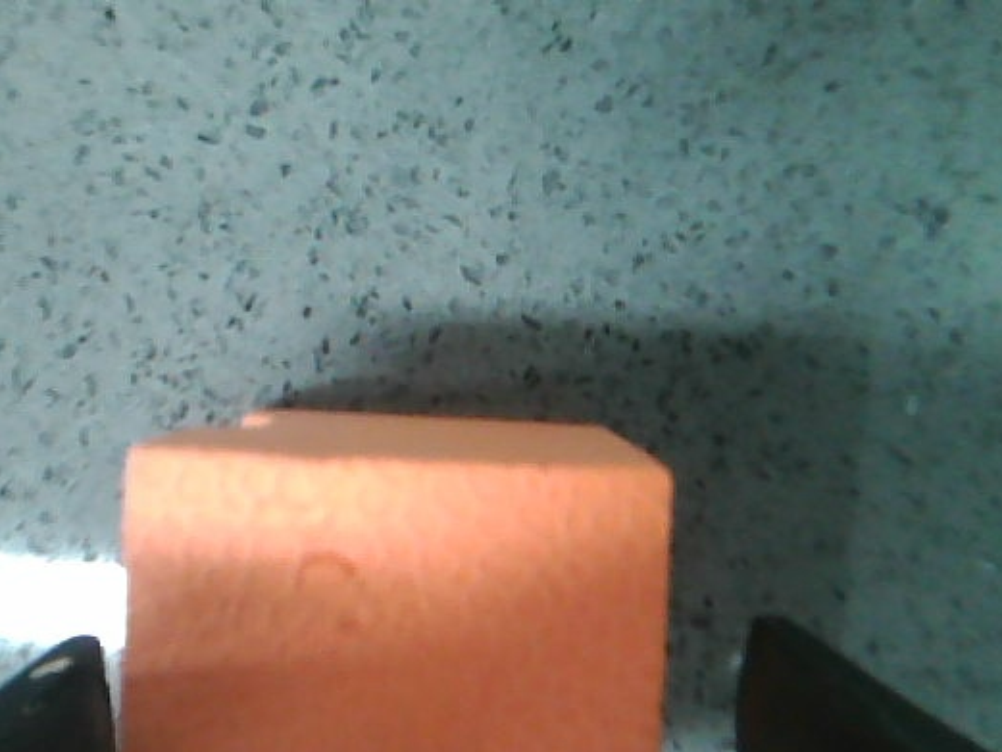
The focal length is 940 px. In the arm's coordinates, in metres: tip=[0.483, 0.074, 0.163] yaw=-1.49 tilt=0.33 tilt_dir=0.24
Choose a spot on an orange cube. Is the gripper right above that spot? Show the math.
Orange cube: pixel (393, 701)
Going straight down, the gripper lands at: (446, 699)
Error right in the picture ~ -0.006 m
Error up in the picture ~ 0.003 m
Picture right, in the arm's axes = (cos(yaw), sin(yaw)) = (cos(-1.49), sin(-1.49)) = (0.081, -0.997)
Picture up, in the arm's axes = (-sin(yaw), cos(yaw)) = (0.997, 0.081)
Move = error right * picture right + error up * picture up = -0.006 * (0.081, -0.997) + 0.003 * (0.997, 0.081) = (0.003, 0.006) m
Target = tip + move = (0.483, 0.074) + (0.003, 0.006) = (0.486, 0.080) m
Distance to move = sqrt(0.003**2 + 0.006**2) = 0.007 m
Lined up (within 0.02 m)? 0.007 < 0.02, so yes
